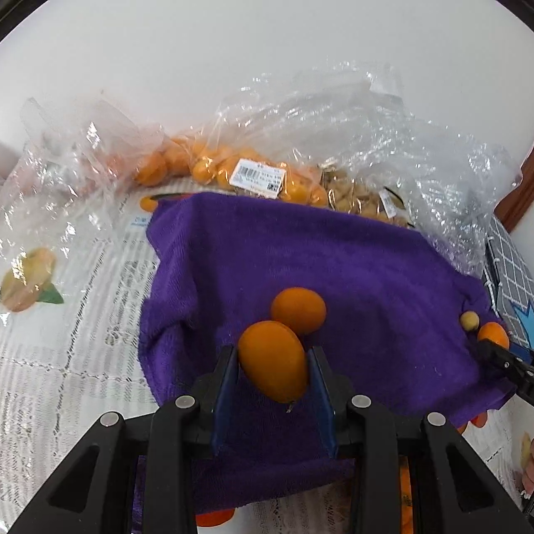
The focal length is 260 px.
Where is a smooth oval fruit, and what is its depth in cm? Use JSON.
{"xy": [272, 359], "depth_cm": 11.0}
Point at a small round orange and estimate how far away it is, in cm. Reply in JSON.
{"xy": [491, 330], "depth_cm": 17.8}
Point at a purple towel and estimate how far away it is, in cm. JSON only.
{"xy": [392, 333], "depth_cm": 19.6}
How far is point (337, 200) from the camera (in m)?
0.301
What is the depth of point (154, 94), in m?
0.246
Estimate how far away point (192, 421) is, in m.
0.073
